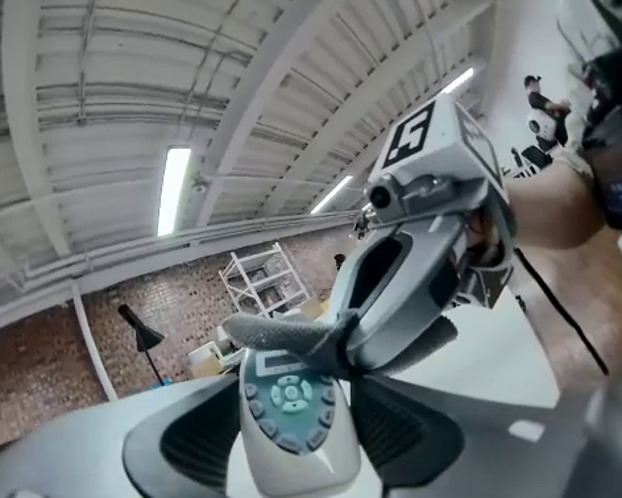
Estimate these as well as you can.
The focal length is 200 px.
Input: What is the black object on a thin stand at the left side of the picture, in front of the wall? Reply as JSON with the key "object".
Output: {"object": "desk lamp"}
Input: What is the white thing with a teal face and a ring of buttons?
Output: It looks like a remote control.
Input: Say how much deeper the point at 181,171 sits than the remote control at 290,414.
Output: About 4.9 feet
Input: How far back from the point at 326,104 is the point at 322,178 along the optical axis?
Output: About 6.2 feet
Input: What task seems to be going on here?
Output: Someone seems to be using a hand-held gripper to pick up or handle a remote control.
